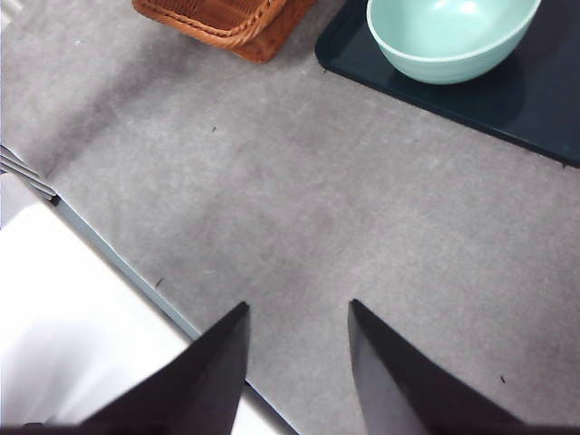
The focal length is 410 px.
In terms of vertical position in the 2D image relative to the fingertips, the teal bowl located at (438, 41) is further up.
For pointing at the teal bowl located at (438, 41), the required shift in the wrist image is up.
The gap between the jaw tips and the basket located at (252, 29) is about 302 mm.
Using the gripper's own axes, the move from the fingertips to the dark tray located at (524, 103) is 169 mm to the right, 40 mm up and 211 mm forward.
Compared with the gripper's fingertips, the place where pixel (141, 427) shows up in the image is lower.
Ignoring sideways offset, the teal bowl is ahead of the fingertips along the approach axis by 279 mm.
